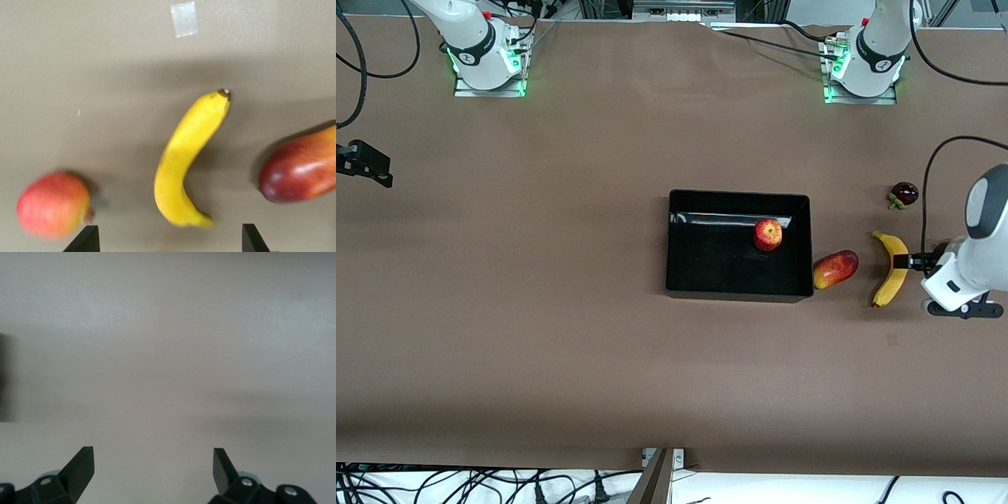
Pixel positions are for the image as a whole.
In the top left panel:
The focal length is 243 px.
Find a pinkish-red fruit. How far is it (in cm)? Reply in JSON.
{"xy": [53, 205], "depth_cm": 27.2}
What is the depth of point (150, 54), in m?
0.258
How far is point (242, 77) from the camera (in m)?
0.262
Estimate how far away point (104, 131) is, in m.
0.297
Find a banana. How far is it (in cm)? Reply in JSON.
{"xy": [185, 164], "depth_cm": 26.9}
